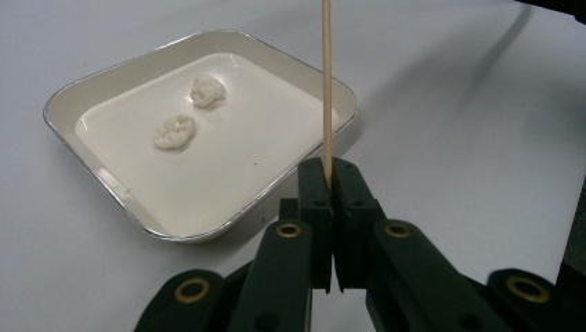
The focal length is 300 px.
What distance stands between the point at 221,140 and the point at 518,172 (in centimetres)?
18.5

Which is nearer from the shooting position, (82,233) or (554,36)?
(82,233)

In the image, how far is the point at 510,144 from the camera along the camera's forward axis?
0.200 metres

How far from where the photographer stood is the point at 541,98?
0.772ft

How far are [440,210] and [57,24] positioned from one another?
1.171 ft

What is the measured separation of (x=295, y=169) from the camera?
156 mm

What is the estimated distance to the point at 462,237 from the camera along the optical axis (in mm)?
154

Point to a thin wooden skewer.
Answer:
(326, 83)

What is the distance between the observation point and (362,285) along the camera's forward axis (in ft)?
0.242

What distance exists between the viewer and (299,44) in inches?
10.81

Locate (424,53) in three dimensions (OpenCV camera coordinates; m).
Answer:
(0.122, -0.104, 0.276)

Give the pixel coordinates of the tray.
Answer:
(109, 187)

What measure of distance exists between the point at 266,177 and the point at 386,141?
84 millimetres

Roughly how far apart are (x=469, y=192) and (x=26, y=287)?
8.79 inches

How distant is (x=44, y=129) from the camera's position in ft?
0.621

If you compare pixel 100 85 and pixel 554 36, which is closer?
pixel 100 85

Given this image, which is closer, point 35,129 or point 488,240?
point 488,240

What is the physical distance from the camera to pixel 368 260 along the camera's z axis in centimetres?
7.1

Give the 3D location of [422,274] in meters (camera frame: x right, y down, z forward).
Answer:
(0.024, 0.020, 0.055)
